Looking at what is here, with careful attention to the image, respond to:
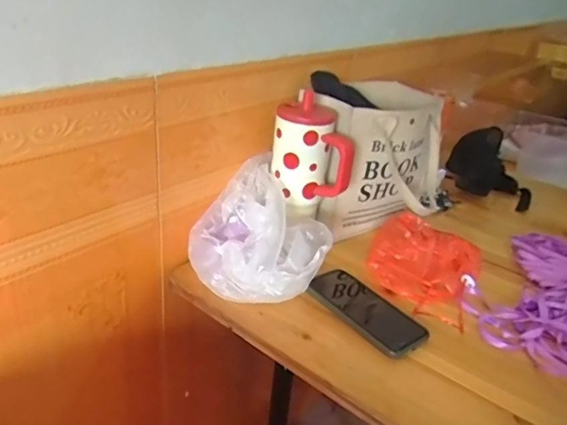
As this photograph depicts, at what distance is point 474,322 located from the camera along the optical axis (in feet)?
2.109

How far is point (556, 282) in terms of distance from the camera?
72.8 centimetres

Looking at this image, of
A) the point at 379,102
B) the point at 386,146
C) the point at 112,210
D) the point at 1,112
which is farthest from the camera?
the point at 379,102

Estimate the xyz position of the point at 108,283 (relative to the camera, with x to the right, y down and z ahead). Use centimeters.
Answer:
(-22.5, 9.1, 61.9)

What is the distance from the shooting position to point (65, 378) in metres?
0.621

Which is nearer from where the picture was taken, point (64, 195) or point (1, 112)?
point (1, 112)

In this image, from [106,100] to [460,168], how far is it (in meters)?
0.838

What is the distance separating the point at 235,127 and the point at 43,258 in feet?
1.118

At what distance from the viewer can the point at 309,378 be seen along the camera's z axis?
21.61 inches

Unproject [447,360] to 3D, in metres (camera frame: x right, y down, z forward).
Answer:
(0.196, 0.178, 0.578)

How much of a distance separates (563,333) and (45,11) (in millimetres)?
710

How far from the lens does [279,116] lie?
2.311 feet

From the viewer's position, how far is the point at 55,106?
47.9 cm

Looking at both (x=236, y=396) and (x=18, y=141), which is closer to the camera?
(x=18, y=141)

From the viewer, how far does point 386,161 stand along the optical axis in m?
0.761

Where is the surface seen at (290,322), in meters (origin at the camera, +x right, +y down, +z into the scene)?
(0.009, 0.142, 0.621)

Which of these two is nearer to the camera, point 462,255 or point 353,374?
point 353,374

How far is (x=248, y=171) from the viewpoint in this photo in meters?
0.743

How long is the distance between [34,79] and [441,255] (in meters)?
0.609

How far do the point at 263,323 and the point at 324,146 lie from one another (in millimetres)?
266

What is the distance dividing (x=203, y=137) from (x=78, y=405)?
0.404 m

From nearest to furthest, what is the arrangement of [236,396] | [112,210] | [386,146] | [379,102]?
1. [112,210]
2. [386,146]
3. [379,102]
4. [236,396]

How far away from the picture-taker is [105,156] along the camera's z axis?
55.4 cm
